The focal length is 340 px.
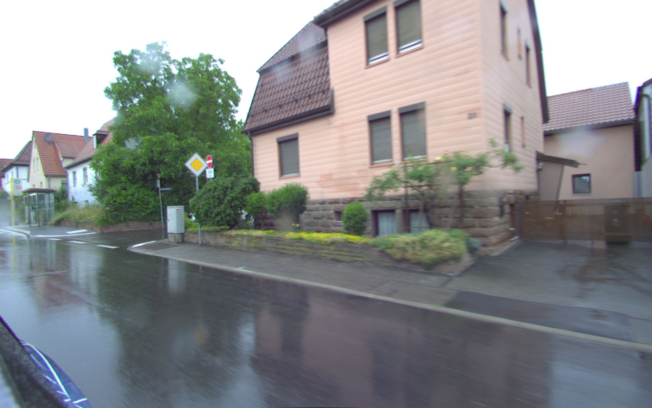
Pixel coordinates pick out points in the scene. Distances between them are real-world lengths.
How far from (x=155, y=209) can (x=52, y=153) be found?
2667 centimetres

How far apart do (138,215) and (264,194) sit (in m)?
12.3

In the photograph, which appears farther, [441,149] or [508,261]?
[441,149]

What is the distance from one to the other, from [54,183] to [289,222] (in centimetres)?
3560

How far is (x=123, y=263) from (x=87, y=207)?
24.0 feet

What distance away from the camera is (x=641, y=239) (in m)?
8.08

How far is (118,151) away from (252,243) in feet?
51.6

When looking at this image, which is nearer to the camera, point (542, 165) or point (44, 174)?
point (542, 165)

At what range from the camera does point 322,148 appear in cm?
1096

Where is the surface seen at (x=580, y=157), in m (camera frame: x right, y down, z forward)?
(12.20, -2.04, 15.90)

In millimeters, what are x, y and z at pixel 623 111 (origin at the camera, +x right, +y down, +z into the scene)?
(13473, -3940, 15094)

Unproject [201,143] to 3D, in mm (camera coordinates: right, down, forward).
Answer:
(-7184, -3426, 20340)

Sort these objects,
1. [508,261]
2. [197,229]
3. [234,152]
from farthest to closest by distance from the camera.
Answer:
[234,152] > [197,229] > [508,261]

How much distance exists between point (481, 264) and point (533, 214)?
376 cm

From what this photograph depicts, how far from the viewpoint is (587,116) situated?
1601 centimetres

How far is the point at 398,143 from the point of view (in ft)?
30.0

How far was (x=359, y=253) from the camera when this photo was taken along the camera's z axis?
757 cm

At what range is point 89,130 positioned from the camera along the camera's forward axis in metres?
40.9

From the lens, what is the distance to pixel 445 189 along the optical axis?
7.55 metres

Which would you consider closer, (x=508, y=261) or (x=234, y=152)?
(x=508, y=261)

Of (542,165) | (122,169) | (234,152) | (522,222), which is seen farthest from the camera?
(234,152)

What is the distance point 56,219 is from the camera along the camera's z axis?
23773 mm

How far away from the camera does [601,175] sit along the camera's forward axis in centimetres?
1544
